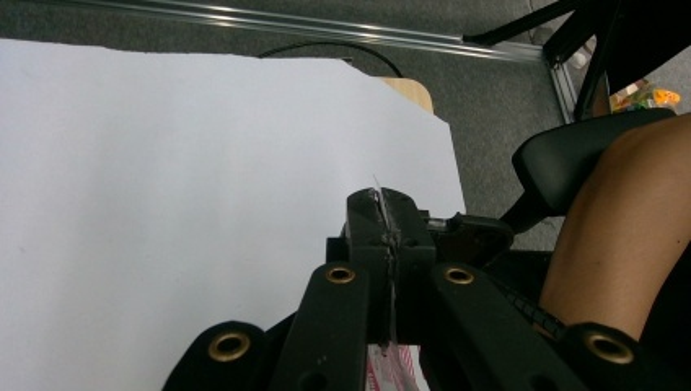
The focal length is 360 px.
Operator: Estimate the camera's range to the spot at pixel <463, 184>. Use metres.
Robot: 1.115 m
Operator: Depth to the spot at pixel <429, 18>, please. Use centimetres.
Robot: 133.0 cm
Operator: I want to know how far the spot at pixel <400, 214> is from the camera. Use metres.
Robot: 0.103 m
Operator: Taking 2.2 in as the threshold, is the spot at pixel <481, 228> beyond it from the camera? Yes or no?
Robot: Yes
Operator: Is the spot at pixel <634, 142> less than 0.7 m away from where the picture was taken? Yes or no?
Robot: Yes
